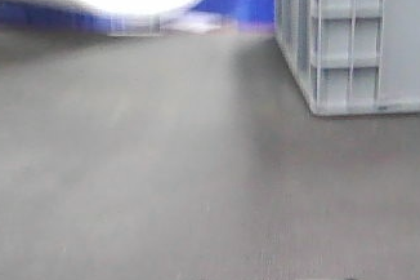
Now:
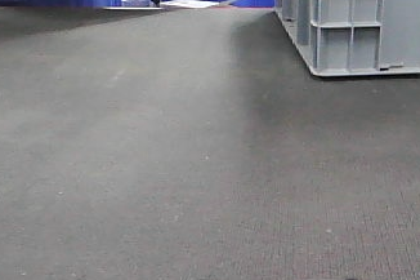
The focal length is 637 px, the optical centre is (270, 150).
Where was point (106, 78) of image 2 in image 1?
[107, 114]
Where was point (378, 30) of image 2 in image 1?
[376, 70]
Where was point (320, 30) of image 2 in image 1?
[319, 70]
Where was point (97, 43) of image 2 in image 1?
[98, 73]
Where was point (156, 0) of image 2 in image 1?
[156, 26]
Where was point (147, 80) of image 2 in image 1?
[148, 117]
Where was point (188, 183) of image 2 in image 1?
[190, 238]
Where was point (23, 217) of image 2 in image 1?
[28, 278]
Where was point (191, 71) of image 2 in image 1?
[192, 106]
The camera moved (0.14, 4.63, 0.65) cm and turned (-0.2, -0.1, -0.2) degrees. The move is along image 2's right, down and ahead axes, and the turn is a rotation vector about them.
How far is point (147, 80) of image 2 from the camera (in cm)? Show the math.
Match in image 1: (148, 117)
Lens distortion: small
With the camera's turn undone = (148, 117) rotated by (0.2, 0.1, 0.2) degrees = (149, 114)
Disparity in y = 114 − 80 = 34 px
Pixels from centre = 114 − 150 = -36 px
Depth = (focal length × move down − pixels from centre × move ahead) / disparity = (637 × 4.63 − (-36) × 0.65) / 34 = (2949.31 − (-23.4)) / 34 = 2972.71 / 34 = 87.4 cm
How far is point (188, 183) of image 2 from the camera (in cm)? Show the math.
Match in image 1: (190, 238)
Lens distortion: small
With the camera's turn undone = (190, 238) rotated by (0.2, 0.1, 0.2) degrees = (191, 235)
Disparity in y = 235 − 183 = 52 px
Pixels from centre = 235 − 150 = 85 px
Depth = (focal length × move down − pixels from centre × move ahead) / disparity = (637 × 4.63 − 85 × 0.65) / 52 = (2949.31 − 55.25) / 52 = 2894.06 / 52 = 55.7 cm
